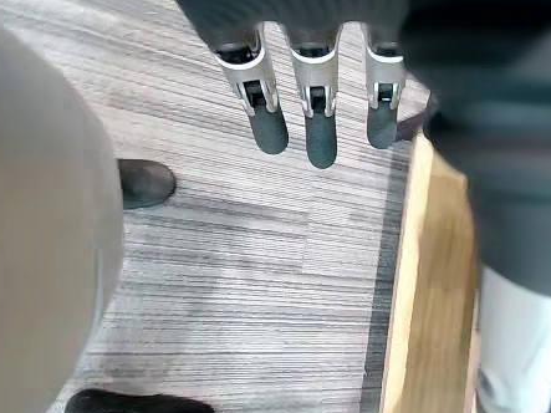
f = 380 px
In camera coordinates, the surface at 189,295 has a depth of 22.1 inches.
The scene depth at the surface at 265,347 is 23.1 inches.
The z-distance from the camera to the surface at 342,10 is 3.0 inches.
The camera's distance to the surface at 146,289 is greater than its distance to the surface at 299,41 by 17.0 inches.
Judging by eye, the surface at 280,138 is 6.8 inches from the camera.
From the viewpoint of this photo, the surface at 285,260 is 23.6 inches away.
In the real scene, the surface at 146,289 and the surface at 265,347 are separated by 7.7 inches, point to point.
The direct distance between the surface at 285,260 and the surface at 189,295 works out to 5.9 inches.
